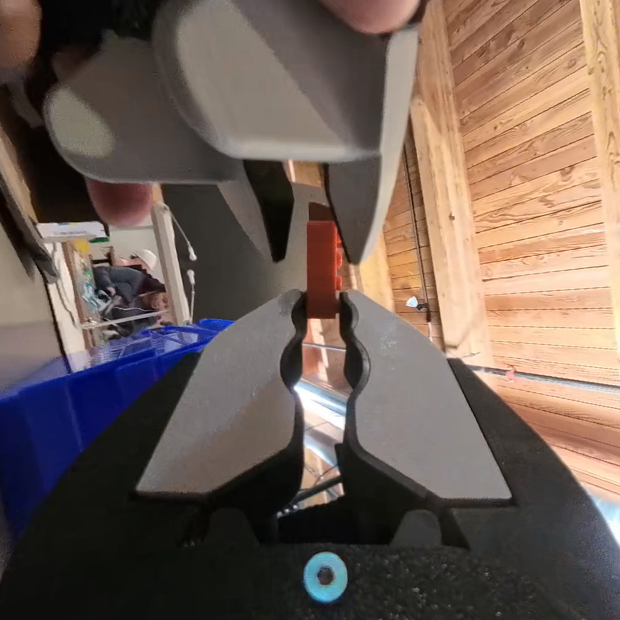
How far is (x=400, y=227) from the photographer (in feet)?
12.519

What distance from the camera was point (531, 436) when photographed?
0.073 meters

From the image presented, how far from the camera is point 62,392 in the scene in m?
0.236

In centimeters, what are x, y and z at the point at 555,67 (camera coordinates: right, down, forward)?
(151.4, -148.5, 223.4)

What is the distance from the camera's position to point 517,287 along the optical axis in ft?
8.907

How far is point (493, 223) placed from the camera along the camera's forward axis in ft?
9.212

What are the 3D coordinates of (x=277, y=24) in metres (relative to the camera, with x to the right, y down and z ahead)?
(-0.005, -0.050, 0.067)

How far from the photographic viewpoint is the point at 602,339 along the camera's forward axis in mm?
2241

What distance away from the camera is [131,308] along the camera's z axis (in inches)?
90.02

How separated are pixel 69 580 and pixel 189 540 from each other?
1.6 centimetres

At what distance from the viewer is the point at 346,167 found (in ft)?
0.310

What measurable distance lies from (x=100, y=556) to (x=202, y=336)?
26.6cm

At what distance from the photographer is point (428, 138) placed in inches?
110.71

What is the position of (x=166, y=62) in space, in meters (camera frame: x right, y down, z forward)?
(-0.021, -0.036, 0.057)
